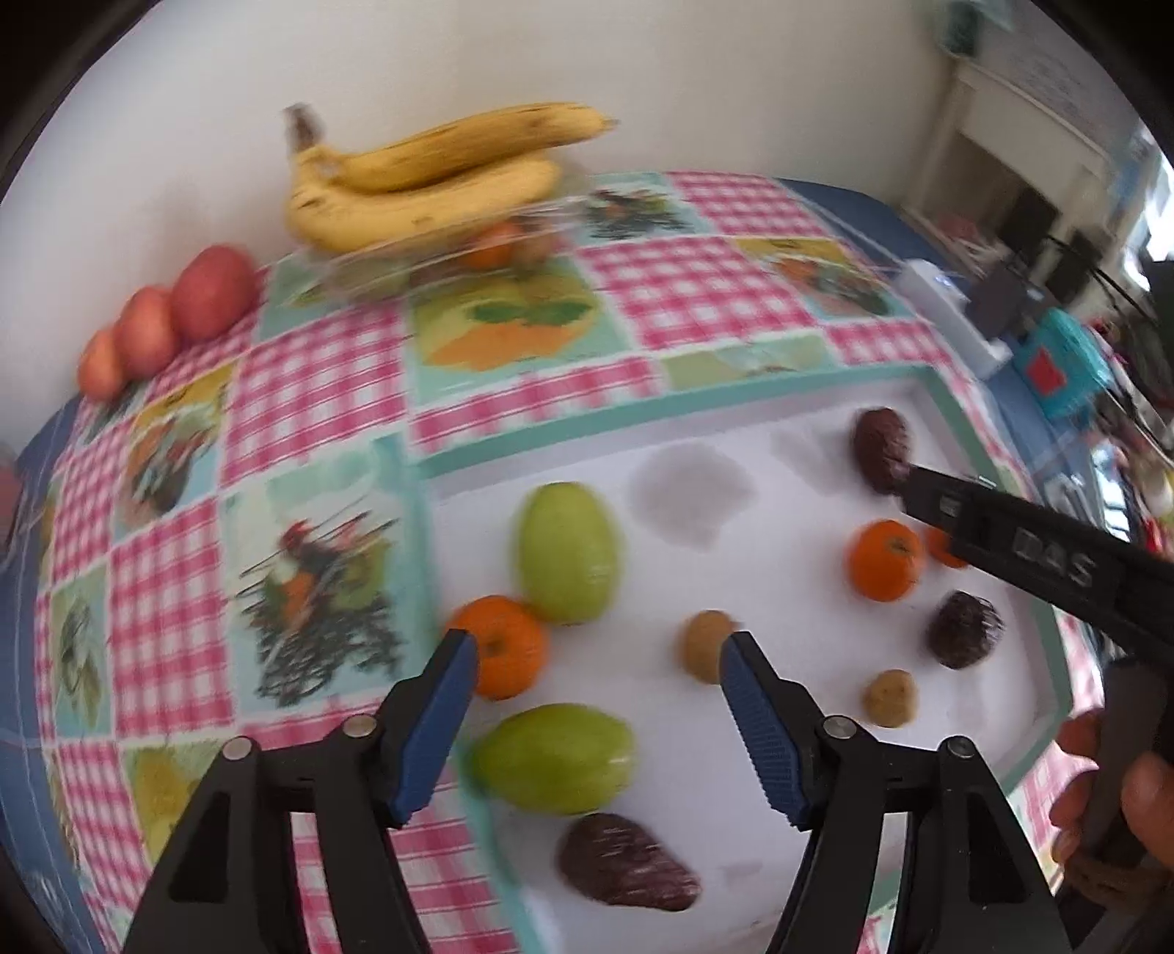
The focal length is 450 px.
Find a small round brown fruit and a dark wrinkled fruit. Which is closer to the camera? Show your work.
Small round brown fruit: at (703, 637), depth: about 15.0 cm
Dark wrinkled fruit: at (609, 859), depth: about 11.1 cm
Compare the depths: 11.1 < 15.0
Answer: dark wrinkled fruit
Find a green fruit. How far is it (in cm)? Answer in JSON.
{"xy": [564, 756], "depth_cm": 12.2}
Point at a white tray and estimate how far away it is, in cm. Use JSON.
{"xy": [772, 568], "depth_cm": 18.1}
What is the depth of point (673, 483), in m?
0.195
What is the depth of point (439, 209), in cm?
19.5
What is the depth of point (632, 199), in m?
0.310
